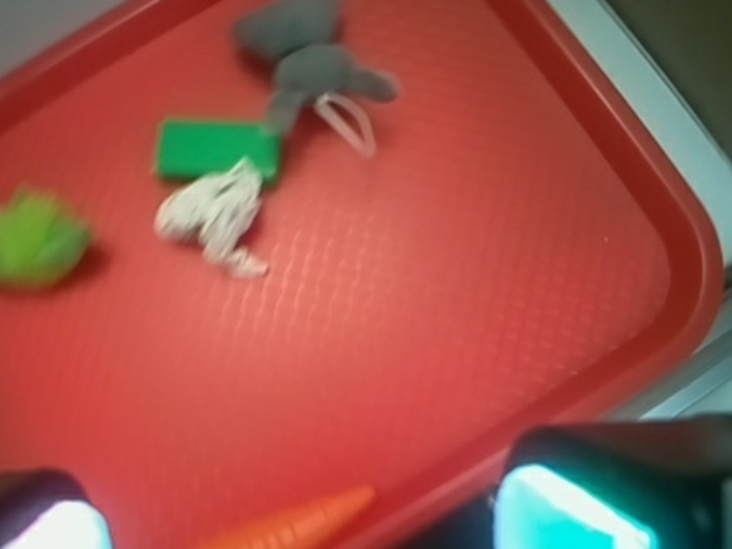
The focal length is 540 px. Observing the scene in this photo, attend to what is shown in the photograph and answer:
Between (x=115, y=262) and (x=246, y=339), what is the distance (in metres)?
0.08

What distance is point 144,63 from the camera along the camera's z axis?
0.934 ft

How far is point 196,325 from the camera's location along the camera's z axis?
9.90 inches

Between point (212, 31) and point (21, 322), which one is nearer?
point (21, 322)

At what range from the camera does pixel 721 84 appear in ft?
0.91

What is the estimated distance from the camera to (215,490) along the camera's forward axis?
23.4 centimetres

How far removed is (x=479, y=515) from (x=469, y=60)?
0.23 metres

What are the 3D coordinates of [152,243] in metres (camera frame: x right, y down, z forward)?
(-0.107, -0.017, 0.261)

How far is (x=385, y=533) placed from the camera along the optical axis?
221 mm

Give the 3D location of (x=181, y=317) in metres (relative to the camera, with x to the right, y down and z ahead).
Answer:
(-0.089, 0.020, 0.252)

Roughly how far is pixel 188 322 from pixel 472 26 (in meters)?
0.22

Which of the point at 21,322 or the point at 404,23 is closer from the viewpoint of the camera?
the point at 21,322

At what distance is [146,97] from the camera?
0.28m

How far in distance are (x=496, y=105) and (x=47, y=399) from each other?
27.1cm

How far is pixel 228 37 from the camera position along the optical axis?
28.9 centimetres

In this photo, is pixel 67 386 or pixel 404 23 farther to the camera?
pixel 404 23

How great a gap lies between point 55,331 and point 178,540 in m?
0.12

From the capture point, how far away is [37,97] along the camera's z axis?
27.4 centimetres

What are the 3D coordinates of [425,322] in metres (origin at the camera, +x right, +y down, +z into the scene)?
(0.029, 0.022, 0.257)

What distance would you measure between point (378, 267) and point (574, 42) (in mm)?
154

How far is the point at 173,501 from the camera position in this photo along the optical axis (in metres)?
0.23
